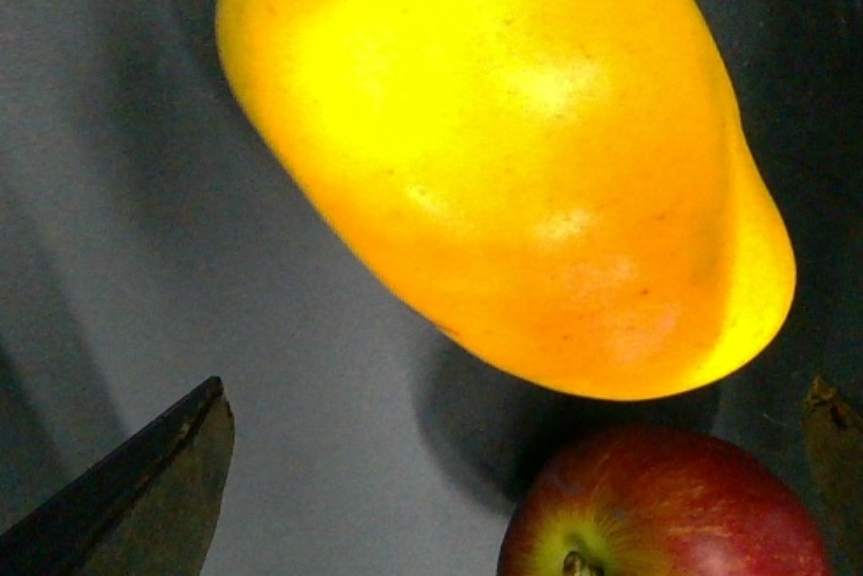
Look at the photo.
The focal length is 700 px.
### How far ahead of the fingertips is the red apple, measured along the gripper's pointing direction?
~1.0 cm.

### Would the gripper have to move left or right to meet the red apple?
Right.

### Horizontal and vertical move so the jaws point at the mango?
Left: 0.2 cm, up: 4.2 cm.

